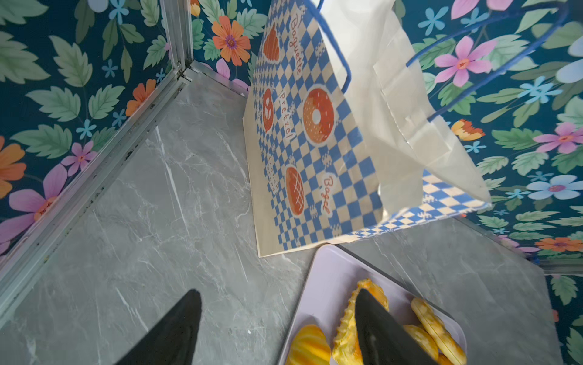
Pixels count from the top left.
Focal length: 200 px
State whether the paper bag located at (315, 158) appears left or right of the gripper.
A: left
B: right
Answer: B: right
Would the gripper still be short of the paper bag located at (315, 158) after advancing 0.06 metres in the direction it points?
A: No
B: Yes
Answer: B: Yes
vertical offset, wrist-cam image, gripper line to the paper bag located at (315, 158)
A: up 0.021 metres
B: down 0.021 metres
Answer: A: up 0.021 metres
